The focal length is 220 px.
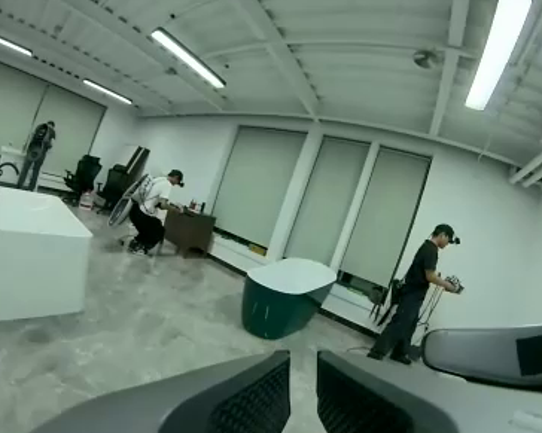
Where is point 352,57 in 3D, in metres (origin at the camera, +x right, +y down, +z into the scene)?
(0.774, -1.680, 2.029)

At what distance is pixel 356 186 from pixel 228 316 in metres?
2.442

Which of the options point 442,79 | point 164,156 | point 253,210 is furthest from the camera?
point 164,156

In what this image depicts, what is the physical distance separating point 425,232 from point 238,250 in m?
2.936

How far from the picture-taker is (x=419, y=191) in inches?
104.98

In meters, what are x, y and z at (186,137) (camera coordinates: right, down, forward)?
(-1.952, -1.836, 5.123)

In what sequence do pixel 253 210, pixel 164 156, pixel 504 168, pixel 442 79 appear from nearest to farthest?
pixel 442 79 < pixel 504 168 < pixel 253 210 < pixel 164 156

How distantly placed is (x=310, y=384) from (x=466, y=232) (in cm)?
261.0

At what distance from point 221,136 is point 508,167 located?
4.942 meters

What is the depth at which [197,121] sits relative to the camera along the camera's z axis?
509.3 centimetres

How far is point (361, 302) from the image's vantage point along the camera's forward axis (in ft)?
8.815

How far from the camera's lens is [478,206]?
7.257 ft

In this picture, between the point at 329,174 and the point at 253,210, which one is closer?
the point at 329,174

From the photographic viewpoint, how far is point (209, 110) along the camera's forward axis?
4.135m

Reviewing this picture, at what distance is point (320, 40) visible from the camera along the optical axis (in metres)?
1.885

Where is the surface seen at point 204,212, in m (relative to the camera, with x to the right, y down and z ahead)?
(-1.265, -0.098, 4.317)

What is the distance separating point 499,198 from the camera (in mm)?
2084

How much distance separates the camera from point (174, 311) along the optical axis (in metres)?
2.118

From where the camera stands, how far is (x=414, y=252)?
2495 millimetres

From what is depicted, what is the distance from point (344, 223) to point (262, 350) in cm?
202.1

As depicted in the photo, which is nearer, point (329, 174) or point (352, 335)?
point (352, 335)

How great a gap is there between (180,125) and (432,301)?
20.375 ft

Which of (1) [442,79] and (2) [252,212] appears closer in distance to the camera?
(1) [442,79]
